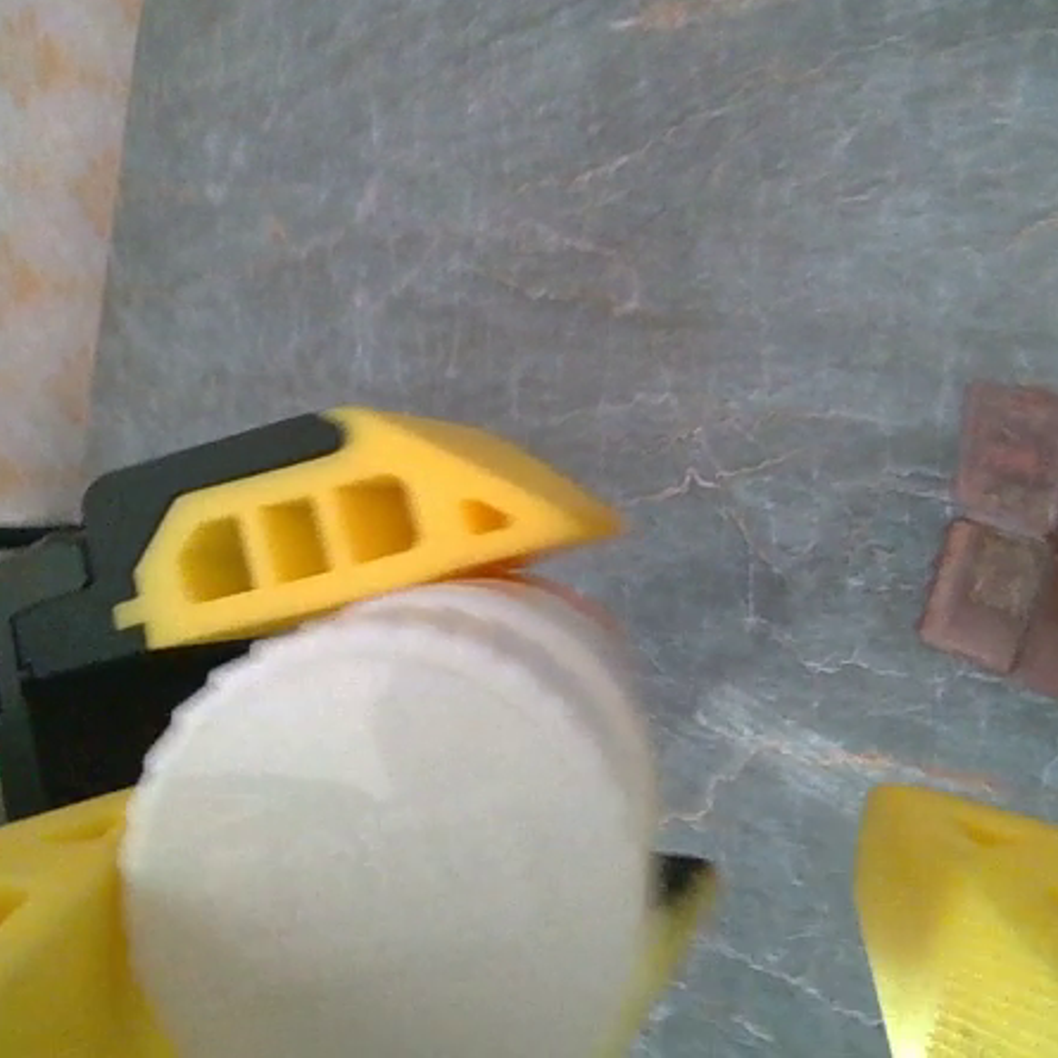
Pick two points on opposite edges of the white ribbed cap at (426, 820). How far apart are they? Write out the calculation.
True size ≈ 4.1 cm
Opposite edges: (129, 820), (655, 820)
Size in the image = 655 − 129 = 526 px
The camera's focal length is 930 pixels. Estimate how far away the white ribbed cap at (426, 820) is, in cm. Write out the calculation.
Distance from the camera = focal length × true size ÷ size in the image = 930 × 4.1 ÷ 526 = 7.2 cm
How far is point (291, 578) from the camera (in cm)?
12.6
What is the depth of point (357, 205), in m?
0.432
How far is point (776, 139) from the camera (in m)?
0.300
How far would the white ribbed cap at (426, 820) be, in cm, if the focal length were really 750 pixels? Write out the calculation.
Distance from the camera = focal length × true size ÷ size in the image = 750 × 4.1 ÷ 526 = 5.8 cm
